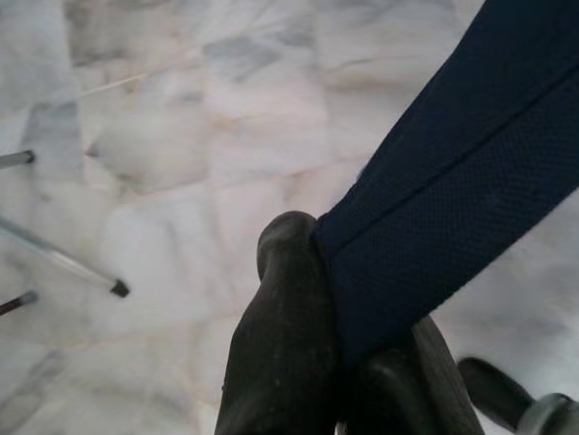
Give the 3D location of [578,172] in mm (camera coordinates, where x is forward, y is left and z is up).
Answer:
(66, -49, 7)

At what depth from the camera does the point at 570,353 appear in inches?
23.09

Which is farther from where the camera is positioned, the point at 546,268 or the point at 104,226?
the point at 104,226

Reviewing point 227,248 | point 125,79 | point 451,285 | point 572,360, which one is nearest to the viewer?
point 451,285

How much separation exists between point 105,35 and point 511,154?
114.9 centimetres

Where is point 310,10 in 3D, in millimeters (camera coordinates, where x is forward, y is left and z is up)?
(873, -46, 455)

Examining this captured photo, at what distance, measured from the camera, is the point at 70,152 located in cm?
94.4

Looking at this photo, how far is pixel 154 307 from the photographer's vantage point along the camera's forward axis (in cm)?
80.3

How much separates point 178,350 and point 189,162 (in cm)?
38.6

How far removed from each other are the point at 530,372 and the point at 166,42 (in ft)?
3.249

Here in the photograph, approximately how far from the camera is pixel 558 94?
0.212 ft

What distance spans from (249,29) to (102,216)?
0.532 m

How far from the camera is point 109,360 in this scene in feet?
2.651

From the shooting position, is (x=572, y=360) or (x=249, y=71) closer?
(x=572, y=360)

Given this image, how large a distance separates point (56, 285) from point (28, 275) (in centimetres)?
8.5

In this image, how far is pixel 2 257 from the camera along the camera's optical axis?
924 millimetres

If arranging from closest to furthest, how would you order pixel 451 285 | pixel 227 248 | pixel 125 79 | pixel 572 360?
pixel 451 285
pixel 572 360
pixel 227 248
pixel 125 79

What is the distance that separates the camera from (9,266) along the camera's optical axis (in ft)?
2.998

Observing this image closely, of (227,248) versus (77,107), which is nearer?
(227,248)

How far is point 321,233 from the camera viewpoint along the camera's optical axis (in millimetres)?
80

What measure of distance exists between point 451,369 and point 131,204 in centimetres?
88.9

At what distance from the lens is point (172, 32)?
3.106 ft

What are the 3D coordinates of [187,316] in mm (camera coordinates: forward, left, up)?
(779, 200, -195)
